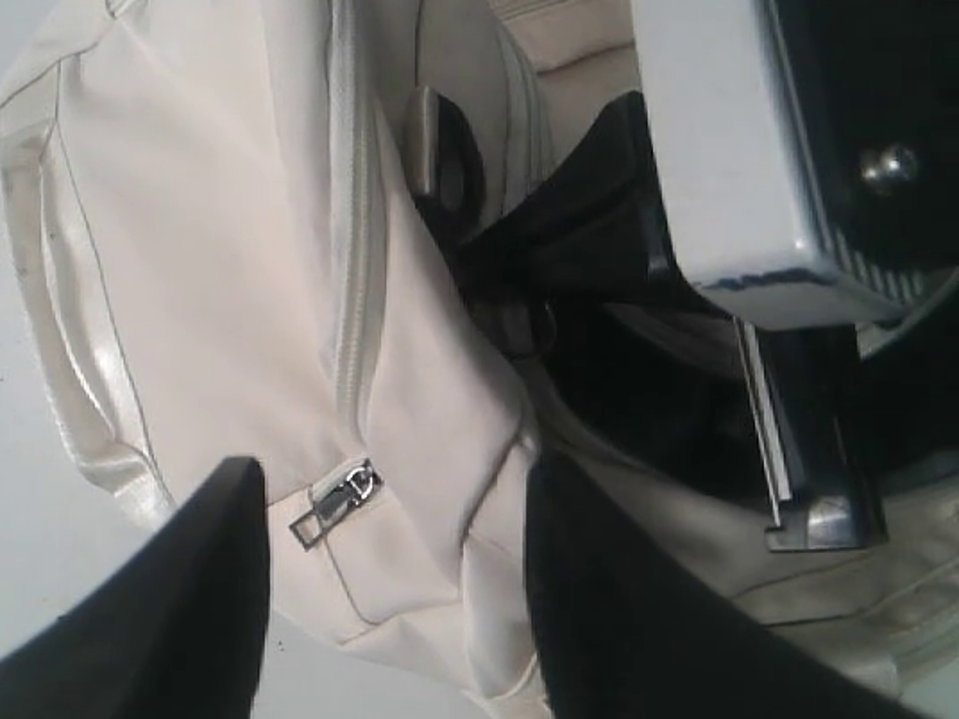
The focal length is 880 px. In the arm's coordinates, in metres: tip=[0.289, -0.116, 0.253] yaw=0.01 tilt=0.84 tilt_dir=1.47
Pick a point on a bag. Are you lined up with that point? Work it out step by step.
Bag: at (237, 287)
Spot straight below the gripper: (309, 661)
Error right in the image ≈ -0.035 m
Error up in the image ≈ 0.115 m
Image right, in the arm's axes = (cos(yaw), sin(yaw)) = (cos(0.01), sin(0.01)) = (1.000, 0.010)
Image up, in the arm's axes = (-sin(yaw), cos(yaw)) = (-0.010, 1.000)
Move = error right · image right + error up · image up = -0.035 · (1.000, 0.010) + 0.115 · (-0.010, 1.000) = (-0.036, 0.115) m
Target = tip + move = (0.289, -0.116) + (-0.036, 0.115) = (0.253, -0.001) m
Length of the move = √((-0.036)² + 0.115²) = 0.121 m
Lined up (within 0.02 m)? 0.121 ≥ 0.02, so no
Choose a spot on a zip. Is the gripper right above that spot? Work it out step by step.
Zip: at (360, 483)
Spot straight below the gripper: (309, 661)
Error right in the image ≈ 0.011 m
Error up in the image ≈ 0.050 m
Image right, in the arm's axes = (cos(yaw), sin(yaw)) = (cos(0.01), sin(0.01)) = (1.000, 0.010)
Image up, in the arm's axes = (-sin(yaw), cos(yaw)) = (-0.010, 1.000)
Move = error right · image right + error up · image up = 0.011 · (1.000, 0.010) + 0.050 · (-0.010, 1.000) = (0.010, 0.050) m
Target = tip + move = (0.289, -0.116) + (0.010, 0.050) = (0.299, -0.066) m
Length of the move = √(0.010² + 0.050²) = 0.051 m
Lined up (within 0.02 m)? 0.051 ≥ 0.02, so no
